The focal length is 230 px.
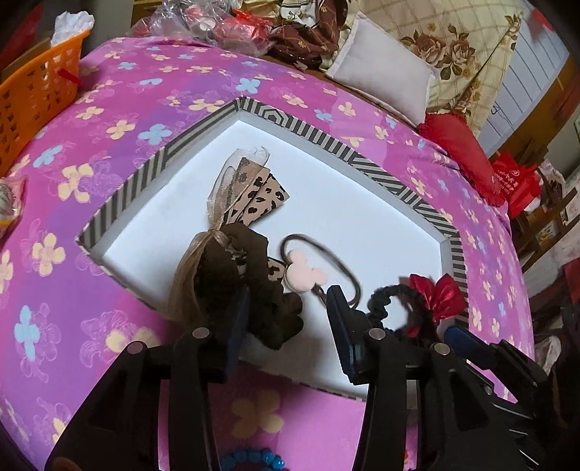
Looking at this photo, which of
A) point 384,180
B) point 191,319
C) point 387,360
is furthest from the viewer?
point 384,180

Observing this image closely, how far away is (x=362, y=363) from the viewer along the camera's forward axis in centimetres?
7.0

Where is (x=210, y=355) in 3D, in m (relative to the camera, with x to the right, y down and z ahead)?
(-0.028, 0.043, 0.069)

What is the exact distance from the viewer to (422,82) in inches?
24.86

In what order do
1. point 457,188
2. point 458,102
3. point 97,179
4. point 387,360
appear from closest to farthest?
point 387,360
point 97,179
point 457,188
point 458,102

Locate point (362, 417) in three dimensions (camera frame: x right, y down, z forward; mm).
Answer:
(60, 147, 132)

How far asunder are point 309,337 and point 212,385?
7.8 cm

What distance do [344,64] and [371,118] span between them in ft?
1.23

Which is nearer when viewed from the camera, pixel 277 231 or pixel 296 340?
pixel 296 340

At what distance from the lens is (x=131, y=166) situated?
0.563 ft

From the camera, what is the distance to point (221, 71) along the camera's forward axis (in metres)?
0.33

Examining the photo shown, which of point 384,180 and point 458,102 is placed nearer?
point 384,180

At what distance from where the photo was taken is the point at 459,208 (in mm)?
388

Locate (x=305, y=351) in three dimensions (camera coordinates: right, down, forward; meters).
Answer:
(0.011, 0.083, 0.148)

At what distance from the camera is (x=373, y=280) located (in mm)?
200

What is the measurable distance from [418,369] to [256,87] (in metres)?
0.41

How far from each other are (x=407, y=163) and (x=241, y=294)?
1.286 feet

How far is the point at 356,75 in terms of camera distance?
1.948 ft

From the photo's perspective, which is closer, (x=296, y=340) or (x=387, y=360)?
(x=387, y=360)

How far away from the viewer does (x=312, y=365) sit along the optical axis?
0.14 m

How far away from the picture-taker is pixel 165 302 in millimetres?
131

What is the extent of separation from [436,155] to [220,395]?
558 millimetres

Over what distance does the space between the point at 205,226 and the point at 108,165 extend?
0.416ft
